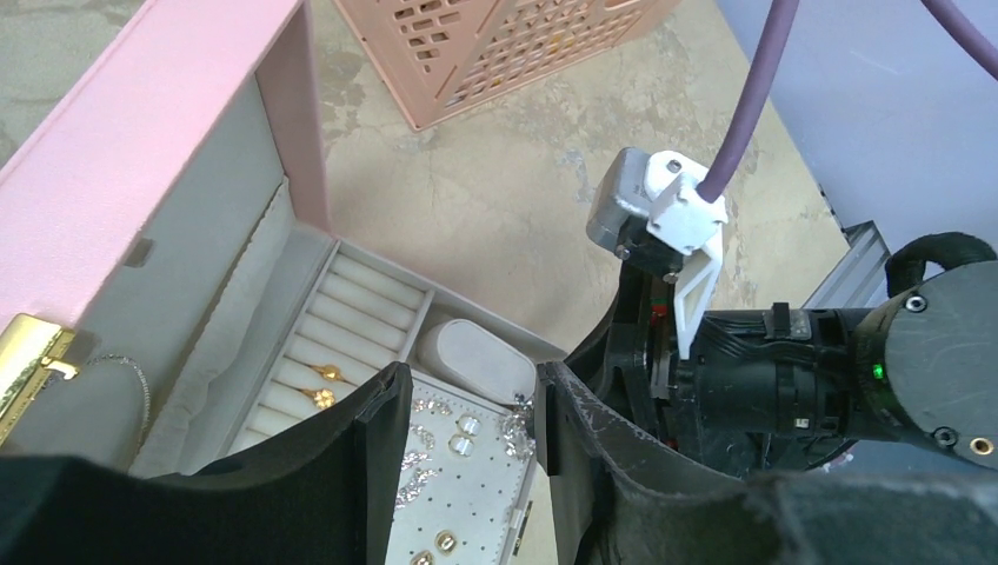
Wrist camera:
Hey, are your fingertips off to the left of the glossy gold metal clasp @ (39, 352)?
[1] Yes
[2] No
2

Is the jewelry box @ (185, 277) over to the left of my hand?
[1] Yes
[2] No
1

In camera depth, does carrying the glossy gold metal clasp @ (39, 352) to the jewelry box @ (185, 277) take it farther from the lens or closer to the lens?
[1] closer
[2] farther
2

